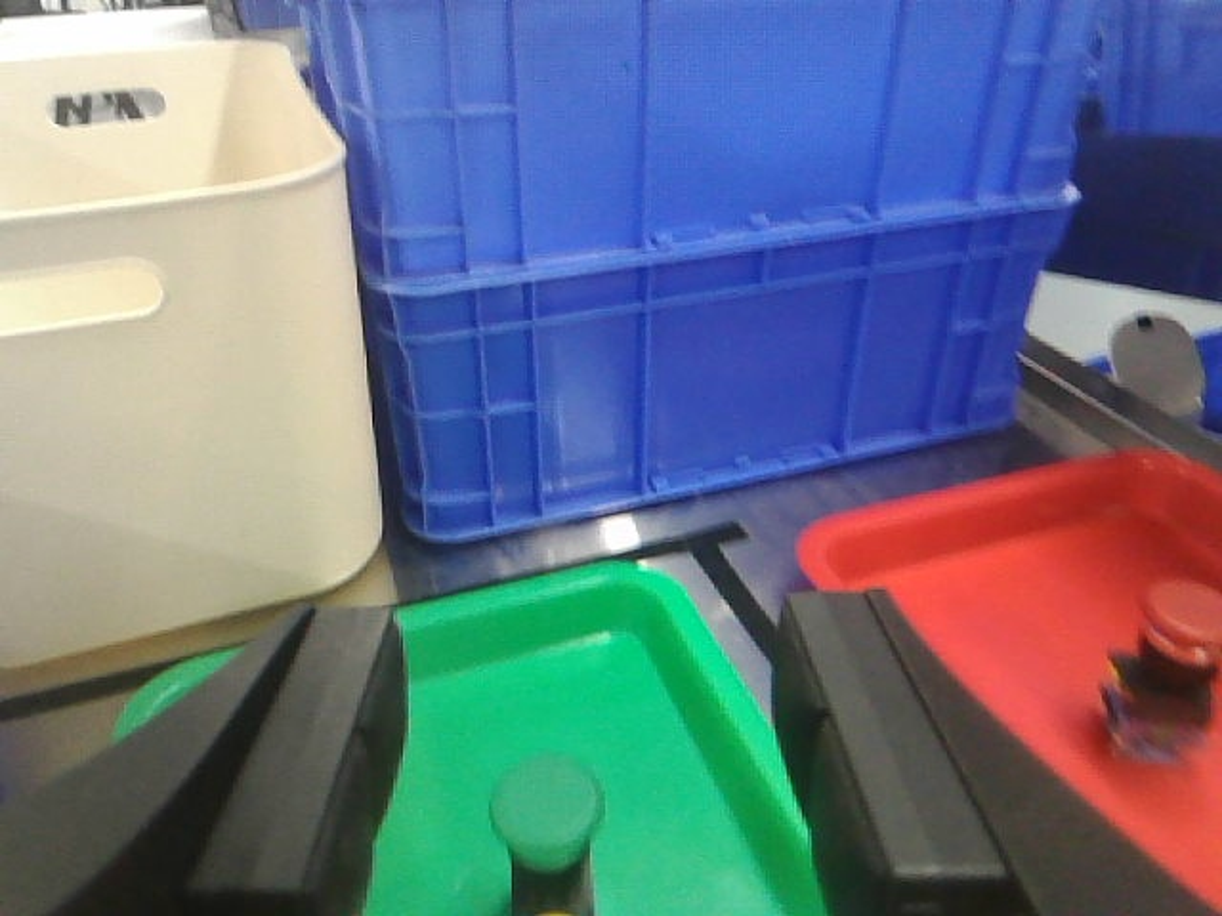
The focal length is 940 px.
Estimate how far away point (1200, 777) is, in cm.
39.7
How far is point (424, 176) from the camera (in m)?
0.436
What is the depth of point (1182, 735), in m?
0.393
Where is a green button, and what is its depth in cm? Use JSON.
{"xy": [547, 827], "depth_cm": 30.2}
